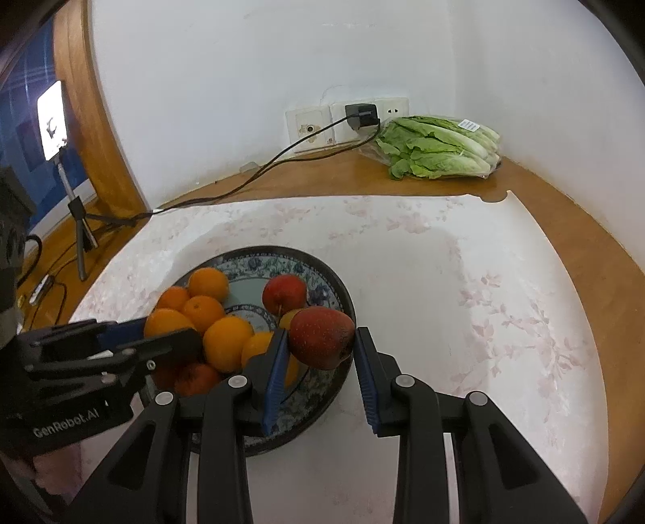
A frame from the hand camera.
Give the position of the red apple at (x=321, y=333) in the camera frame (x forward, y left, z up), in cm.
(10.7, 0.1, -2.8)
